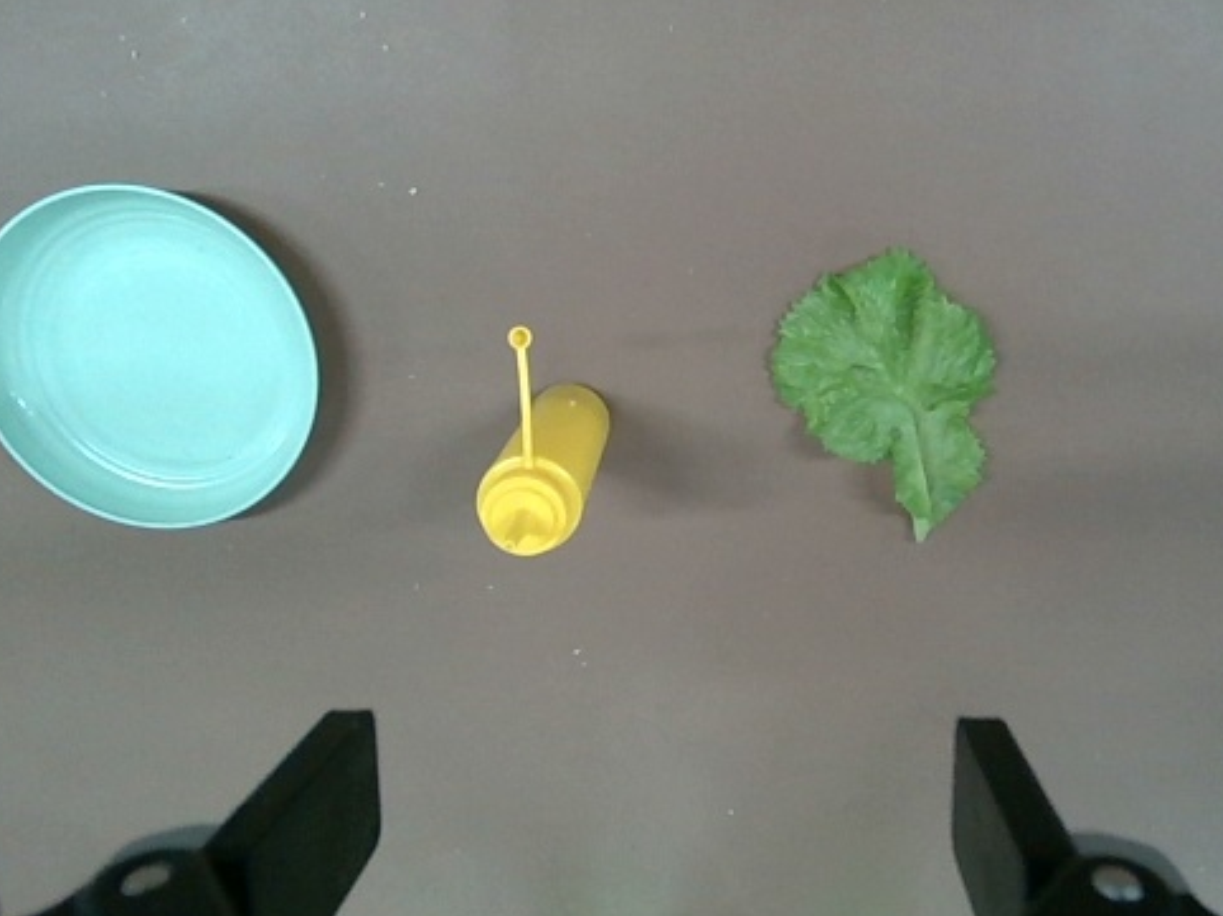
width of the crinkled green lettuce leaf in scene = 14 centimetres
straight-line distance the mint-green plate at (140, 353) to the yellow squeeze bottle at (544, 473) = 30 centimetres
